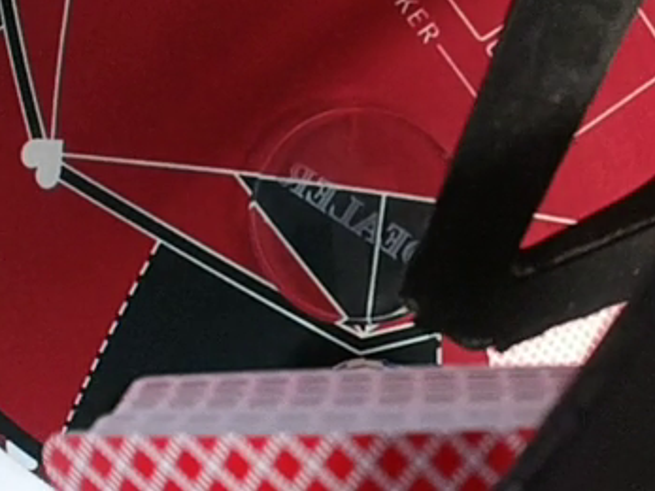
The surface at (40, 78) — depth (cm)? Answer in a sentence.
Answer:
It's roughly 18.1 cm from the lens.
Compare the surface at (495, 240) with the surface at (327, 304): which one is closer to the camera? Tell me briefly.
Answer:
The surface at (495, 240), I think.
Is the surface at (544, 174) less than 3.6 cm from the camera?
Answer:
no
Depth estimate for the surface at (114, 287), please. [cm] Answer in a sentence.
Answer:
Its depth is about 19.2 cm.
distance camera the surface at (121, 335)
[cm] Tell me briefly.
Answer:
Around 19.5 cm.
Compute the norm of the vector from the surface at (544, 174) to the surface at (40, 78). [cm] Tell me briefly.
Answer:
Close to 16.5 cm.
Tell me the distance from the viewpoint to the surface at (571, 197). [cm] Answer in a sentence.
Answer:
The depth is 17.3 cm.
